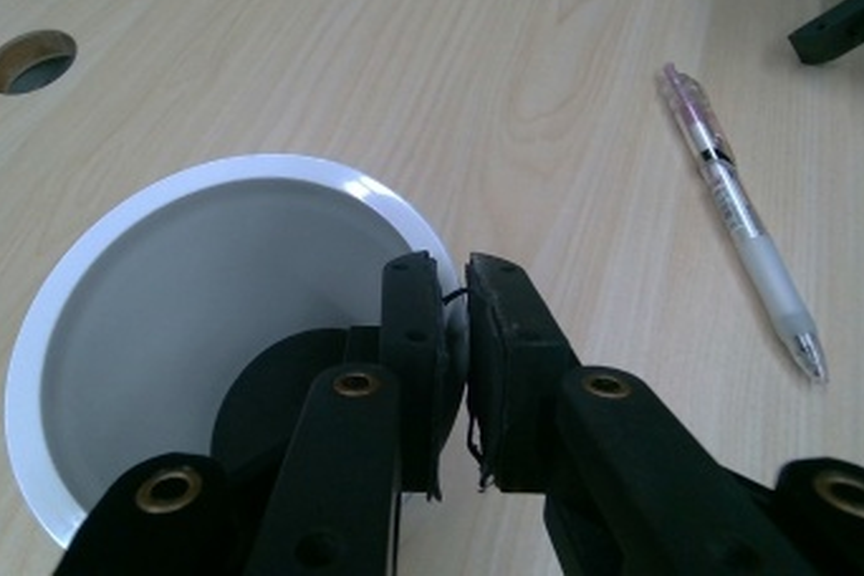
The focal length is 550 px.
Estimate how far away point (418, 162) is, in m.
0.241
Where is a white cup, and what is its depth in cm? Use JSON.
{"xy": [120, 299], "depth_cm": 10.2}
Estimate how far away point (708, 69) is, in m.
0.257
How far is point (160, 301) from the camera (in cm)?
11.6
